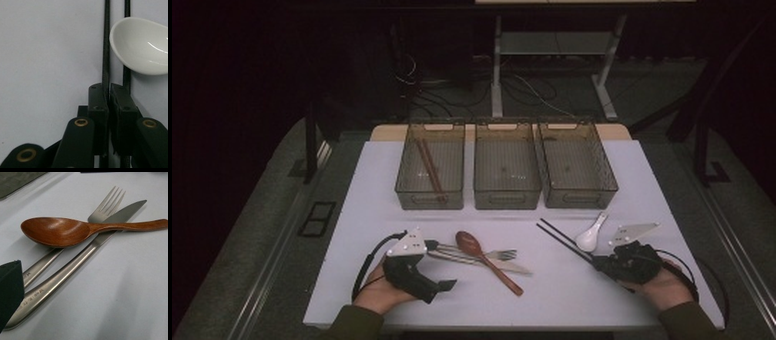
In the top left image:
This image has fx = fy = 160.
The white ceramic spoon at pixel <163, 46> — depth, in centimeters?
About 11 cm.
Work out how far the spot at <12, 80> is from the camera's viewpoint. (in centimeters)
About 12 cm.
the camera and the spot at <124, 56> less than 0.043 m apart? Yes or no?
No.
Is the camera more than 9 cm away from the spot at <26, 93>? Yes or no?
Yes.
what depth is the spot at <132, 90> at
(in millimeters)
About 113 mm.
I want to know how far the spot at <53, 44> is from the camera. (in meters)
About 0.13 m.
